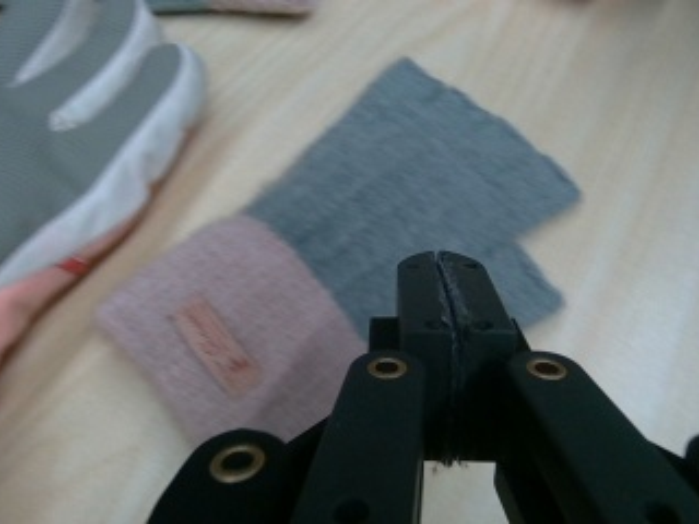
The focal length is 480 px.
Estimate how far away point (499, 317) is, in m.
0.083
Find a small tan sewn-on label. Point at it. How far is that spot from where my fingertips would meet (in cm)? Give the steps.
Where the fingertips would meet: at (435, 293), depth ≈ 11.4 cm
Small tan sewn-on label: at (232, 367), depth ≈ 14.5 cm
Forward = object depth - fingertip depth = 14.5 - 11.4 = 3.1 cm
Right of the fingertips ≈ -5.9 cm
Down from the fingertips ≈ 2.5 cm
Total distance = √(forward² + right² + down²) = √(3.1² + (-5.9)² + 2.5²) = 7.1 cm
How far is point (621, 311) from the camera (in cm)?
16.3
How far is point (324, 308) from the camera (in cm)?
15.5
